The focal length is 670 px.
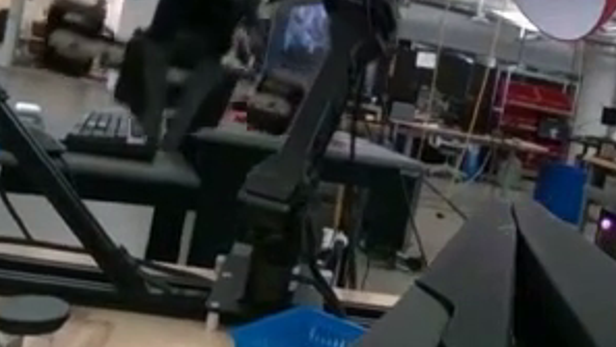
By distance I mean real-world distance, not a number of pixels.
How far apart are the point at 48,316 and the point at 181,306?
296 millimetres

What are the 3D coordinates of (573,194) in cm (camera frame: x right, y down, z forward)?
(191.8, 16.2, 466.7)

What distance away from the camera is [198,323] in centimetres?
77.5

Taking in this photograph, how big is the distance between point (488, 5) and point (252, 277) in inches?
167.54

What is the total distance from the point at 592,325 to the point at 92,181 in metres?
1.238

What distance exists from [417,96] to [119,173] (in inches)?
136.80

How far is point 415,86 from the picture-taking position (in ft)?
14.795

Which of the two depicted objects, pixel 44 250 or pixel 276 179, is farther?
pixel 44 250

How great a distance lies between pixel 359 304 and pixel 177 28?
18.20 inches

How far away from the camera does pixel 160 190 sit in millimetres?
1276

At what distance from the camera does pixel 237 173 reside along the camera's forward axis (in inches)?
50.53

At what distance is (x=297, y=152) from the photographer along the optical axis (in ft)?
2.507

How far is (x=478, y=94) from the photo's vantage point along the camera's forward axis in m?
4.516

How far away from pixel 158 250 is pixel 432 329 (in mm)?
1345

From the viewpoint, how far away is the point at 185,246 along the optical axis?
1.397m

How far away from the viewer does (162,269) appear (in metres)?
0.915

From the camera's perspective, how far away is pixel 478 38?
4.646 meters

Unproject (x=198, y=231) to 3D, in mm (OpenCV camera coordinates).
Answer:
(-195, 105, 1339)

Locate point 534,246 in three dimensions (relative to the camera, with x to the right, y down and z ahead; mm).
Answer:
(29, 10, 84)
